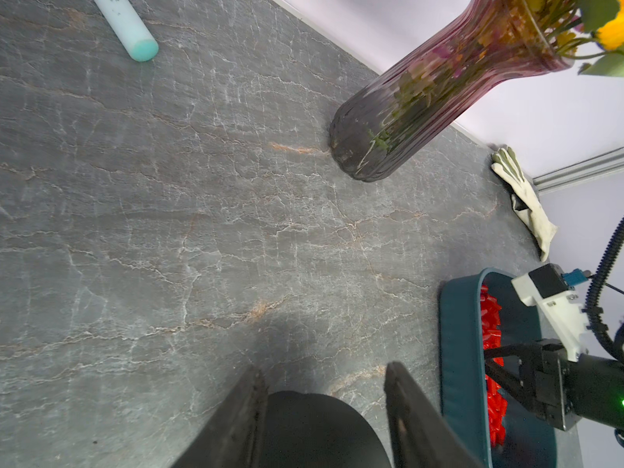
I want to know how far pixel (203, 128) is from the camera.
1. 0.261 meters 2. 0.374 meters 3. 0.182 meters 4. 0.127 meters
1. 0.261 meters
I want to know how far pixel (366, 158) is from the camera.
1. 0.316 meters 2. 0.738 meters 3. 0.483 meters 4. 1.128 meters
1. 0.316 meters
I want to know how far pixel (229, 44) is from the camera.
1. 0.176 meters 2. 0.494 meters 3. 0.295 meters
3. 0.295 meters
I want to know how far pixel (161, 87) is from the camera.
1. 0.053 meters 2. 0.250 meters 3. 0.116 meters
2. 0.250 meters
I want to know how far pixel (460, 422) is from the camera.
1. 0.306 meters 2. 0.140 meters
1. 0.306 meters
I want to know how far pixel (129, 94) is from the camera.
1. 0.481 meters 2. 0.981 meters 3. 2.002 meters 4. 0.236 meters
4. 0.236 meters
